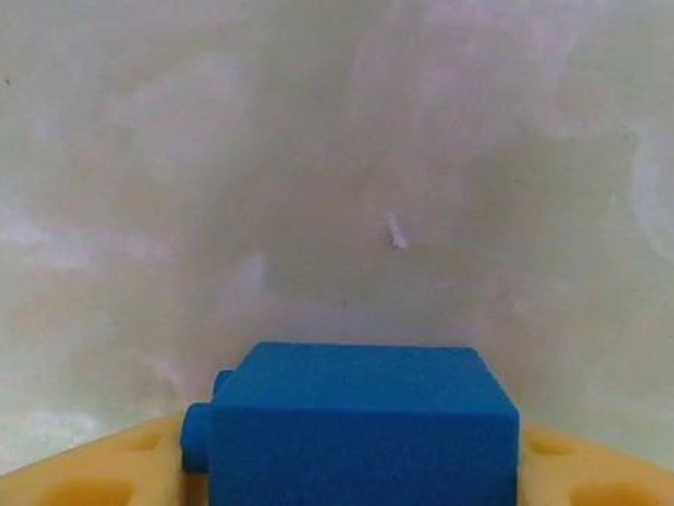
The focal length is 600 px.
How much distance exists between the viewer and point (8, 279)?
106mm

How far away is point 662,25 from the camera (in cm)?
9.9

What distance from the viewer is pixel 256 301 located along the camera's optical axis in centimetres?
10.6

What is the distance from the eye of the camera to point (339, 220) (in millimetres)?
104

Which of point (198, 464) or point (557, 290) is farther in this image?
point (557, 290)

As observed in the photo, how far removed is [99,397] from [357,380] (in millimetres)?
52

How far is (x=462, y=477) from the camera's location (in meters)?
0.073

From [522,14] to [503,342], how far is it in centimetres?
5.6

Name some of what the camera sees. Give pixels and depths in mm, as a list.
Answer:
- blue brick (362, 424): 73 mm

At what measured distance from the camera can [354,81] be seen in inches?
3.99

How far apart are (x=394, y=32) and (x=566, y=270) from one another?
0.165 ft

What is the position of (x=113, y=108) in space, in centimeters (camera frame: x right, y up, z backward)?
(-3.9, 2.5, -10.3)

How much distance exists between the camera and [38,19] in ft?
0.334

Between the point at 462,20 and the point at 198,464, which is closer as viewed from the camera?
the point at 198,464

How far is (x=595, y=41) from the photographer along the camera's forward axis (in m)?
0.099

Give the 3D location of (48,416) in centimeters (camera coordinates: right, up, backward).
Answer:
(-5.2, -2.9, -10.9)

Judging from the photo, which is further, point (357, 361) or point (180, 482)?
point (357, 361)

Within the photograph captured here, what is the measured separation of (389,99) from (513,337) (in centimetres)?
4.6
